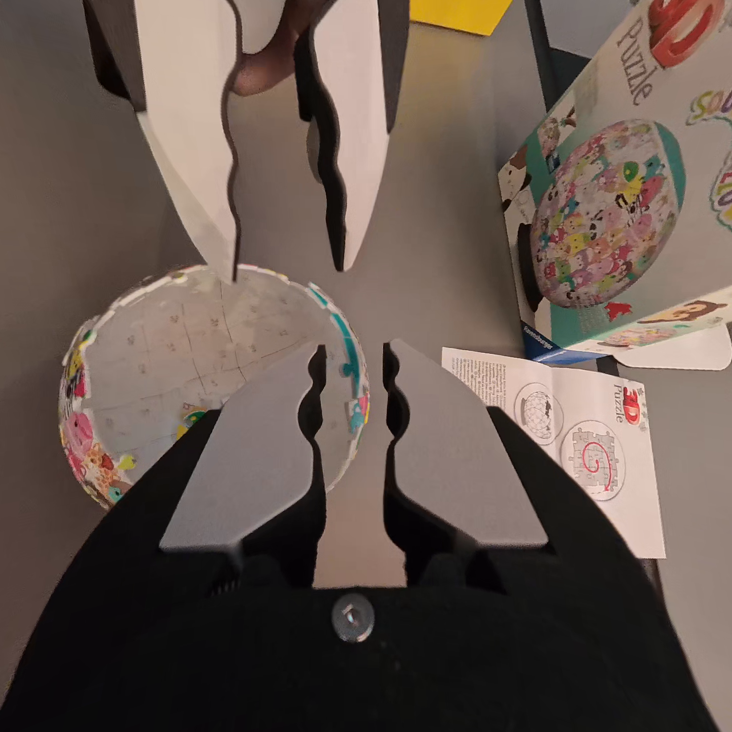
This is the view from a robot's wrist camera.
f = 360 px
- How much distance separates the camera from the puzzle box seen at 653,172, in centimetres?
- Around 21.4 cm.
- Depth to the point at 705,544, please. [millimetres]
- Somewhere near 317 mm.
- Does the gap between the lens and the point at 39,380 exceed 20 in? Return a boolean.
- False
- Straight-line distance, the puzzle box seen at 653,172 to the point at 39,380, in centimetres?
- Roughly 38.4 cm.
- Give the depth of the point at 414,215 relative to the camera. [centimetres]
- Roughly 31.6 cm from the viewpoint.
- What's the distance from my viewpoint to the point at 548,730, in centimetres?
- The camera is 4.1 cm from the point at 548,730.
